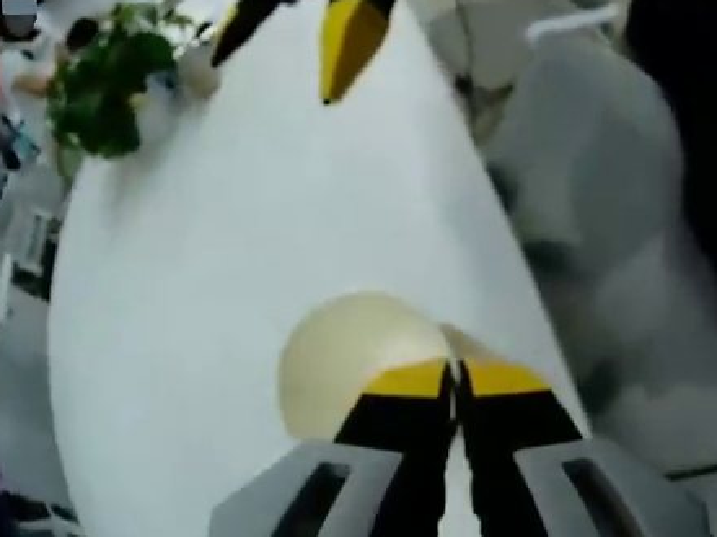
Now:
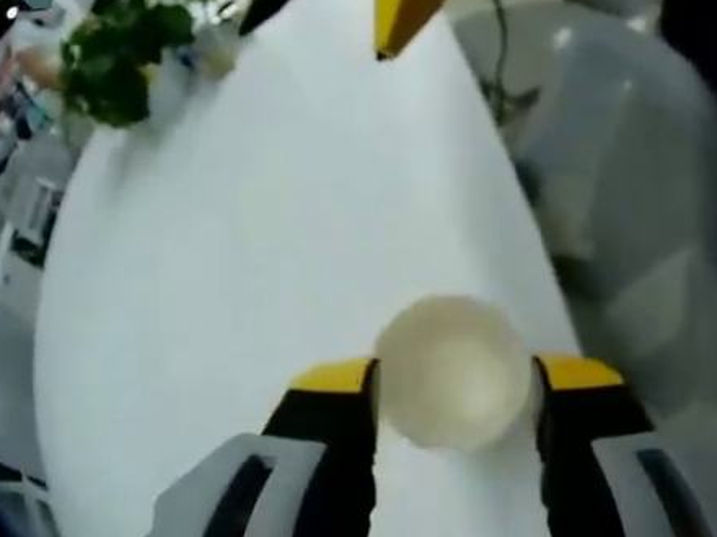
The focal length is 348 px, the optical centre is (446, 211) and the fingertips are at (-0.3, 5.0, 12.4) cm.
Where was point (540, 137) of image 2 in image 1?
[515, 132]
